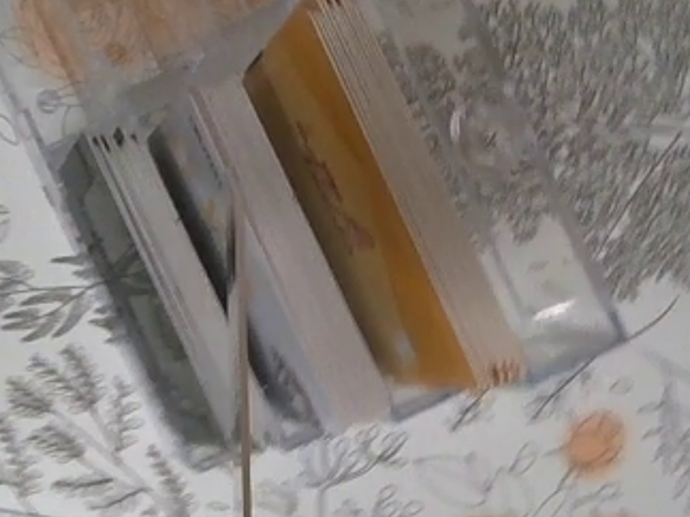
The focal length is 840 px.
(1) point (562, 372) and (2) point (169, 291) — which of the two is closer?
(2) point (169, 291)

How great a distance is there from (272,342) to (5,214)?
103 millimetres

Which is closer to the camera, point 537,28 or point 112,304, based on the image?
point 112,304

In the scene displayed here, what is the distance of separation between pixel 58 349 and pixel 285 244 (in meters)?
0.10

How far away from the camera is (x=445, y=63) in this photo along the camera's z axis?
0.28 metres

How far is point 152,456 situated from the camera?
0.833 feet

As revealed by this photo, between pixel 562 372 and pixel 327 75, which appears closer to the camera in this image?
pixel 327 75

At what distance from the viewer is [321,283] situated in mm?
189

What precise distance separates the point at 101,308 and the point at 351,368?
0.10 meters

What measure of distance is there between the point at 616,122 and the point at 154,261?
16.9 centimetres

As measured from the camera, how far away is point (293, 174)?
203 millimetres

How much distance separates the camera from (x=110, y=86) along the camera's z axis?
25.5cm

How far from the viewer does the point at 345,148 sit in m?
0.18

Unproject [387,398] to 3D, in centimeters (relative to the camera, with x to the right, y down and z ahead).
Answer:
(0.9, 3.2, 19.1)

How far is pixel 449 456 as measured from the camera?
27.4cm

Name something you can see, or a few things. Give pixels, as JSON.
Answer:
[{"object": "clear box", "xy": [193, 5]}]

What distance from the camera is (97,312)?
0.25m

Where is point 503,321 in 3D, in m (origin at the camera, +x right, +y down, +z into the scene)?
(0.031, 0.013, 0.173)
